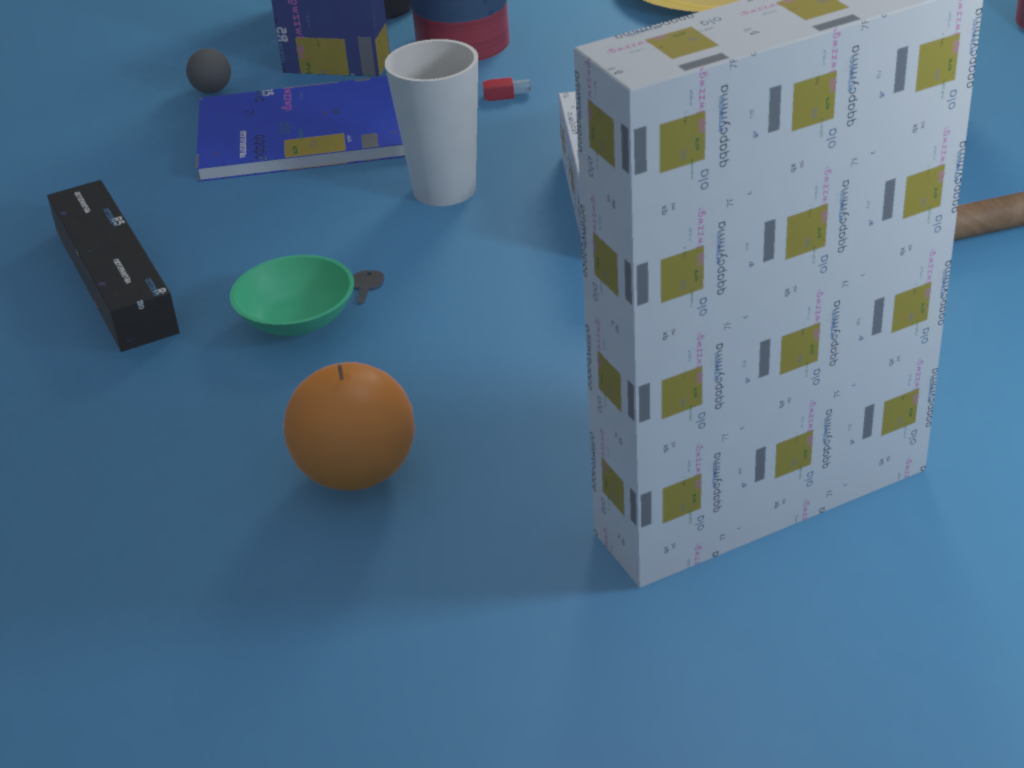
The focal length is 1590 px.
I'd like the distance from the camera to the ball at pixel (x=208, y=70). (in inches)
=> 55.5 inches
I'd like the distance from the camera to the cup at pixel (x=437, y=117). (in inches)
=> 47.2 inches
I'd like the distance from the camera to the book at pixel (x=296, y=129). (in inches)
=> 53.0 inches
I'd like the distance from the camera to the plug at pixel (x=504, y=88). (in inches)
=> 54.5 inches
